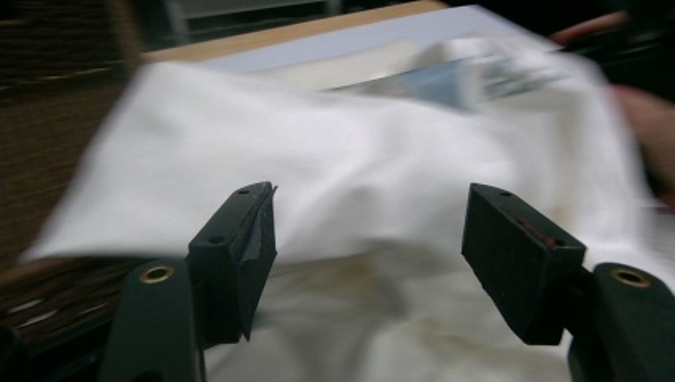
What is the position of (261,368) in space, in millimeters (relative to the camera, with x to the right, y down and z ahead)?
(-44, 102, 198)

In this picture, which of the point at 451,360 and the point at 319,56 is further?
the point at 319,56

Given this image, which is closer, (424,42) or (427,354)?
(427,354)

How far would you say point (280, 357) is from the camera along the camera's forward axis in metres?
0.202

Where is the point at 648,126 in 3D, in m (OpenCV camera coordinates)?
(0.166, -0.035, 0.183)

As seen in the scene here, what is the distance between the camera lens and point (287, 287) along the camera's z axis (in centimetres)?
22.9

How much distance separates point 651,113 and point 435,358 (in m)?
0.177

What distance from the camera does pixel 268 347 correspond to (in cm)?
20.5

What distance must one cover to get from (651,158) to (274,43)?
42.4 centimetres

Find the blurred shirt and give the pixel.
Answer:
[343, 150]

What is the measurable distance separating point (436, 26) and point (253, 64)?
0.293 m

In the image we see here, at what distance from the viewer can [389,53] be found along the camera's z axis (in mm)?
462

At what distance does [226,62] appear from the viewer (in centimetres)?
43.0

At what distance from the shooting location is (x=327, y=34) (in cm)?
49.6

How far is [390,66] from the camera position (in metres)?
0.438

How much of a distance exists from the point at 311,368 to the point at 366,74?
338 millimetres

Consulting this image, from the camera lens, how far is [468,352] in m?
0.200
